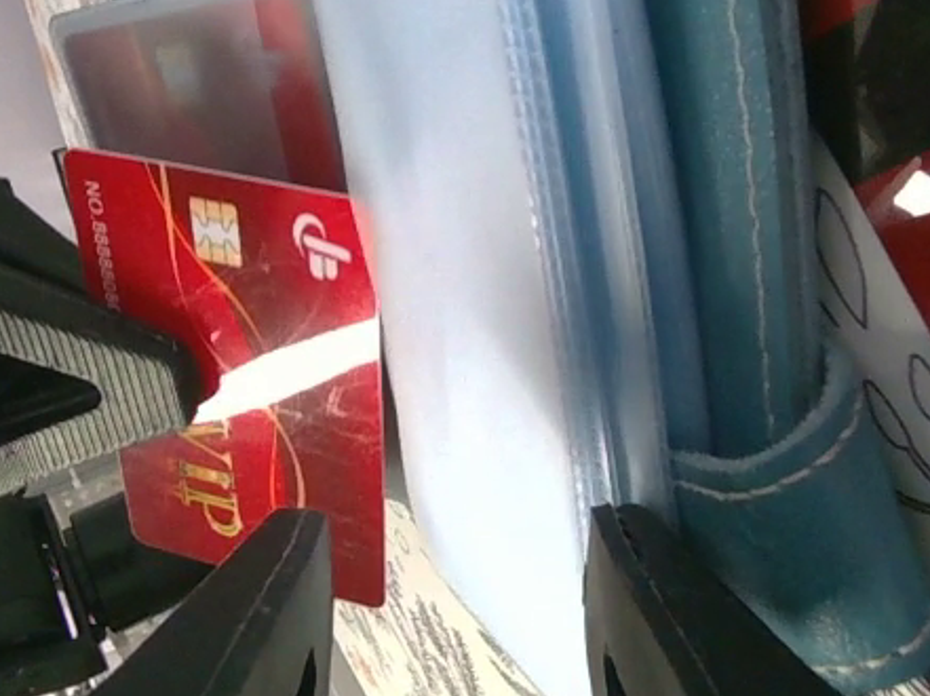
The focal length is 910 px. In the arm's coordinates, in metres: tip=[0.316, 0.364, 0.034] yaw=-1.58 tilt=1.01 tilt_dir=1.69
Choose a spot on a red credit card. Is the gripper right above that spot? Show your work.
Red credit card: pixel (252, 319)
Spot straight below the gripper: (537, 519)
Gap right in the picture ~ -0.063 m
Gap up in the picture ~ -0.009 m, ignoring height (the point only appears above the landing spot because of the viewpoint)
Picture right, in the arm's axes = (cos(yaw), sin(yaw)) = (cos(-1.58), sin(-1.58)) = (-0.009, -1.000)
Picture up, in the arm's axes = (-sin(yaw), cos(yaw)) = (1.000, -0.009)
Move = gap right * picture right + gap up * picture up = -0.063 * (-0.009, -1.000) + (-0.009) * (1.000, -0.009) = (-0.008, 0.063) m
Goal = tip + move = (0.316, 0.364) + (-0.008, 0.063) = (0.308, 0.427) m
Length of the move = sqrt((-0.008)**2 + 0.063**2) = 0.064 m
Lined up (within 0.02 m)? 0.064 >= 0.02, so no
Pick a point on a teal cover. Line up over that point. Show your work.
Teal cover: pixel (715, 34)
Spot straight below the gripper: (537, 519)
Gap right in the picture ~ 0.008 m
Gap up in the picture ~ 0.056 m
Picture right, in the arm's axes = (cos(yaw), sin(yaw)) = (cos(-1.58), sin(-1.58)) = (-0.009, -1.000)
Picture up, in the arm's axes = (-sin(yaw), cos(yaw)) = (1.000, -0.009)
Move = gap right * picture right + gap up * picture up = 0.008 * (-0.009, -1.000) + 0.056 * (1.000, -0.009) = (0.056, -0.009) m
Goal = tip + move = (0.316, 0.364) + (0.056, -0.009) = (0.372, 0.355) m
Length of the move = sqrt(0.056**2 + (-0.009)**2) = 0.057 m
Lined up to begin with (within 0.02 m)? 0.057 >= 0.02, so no
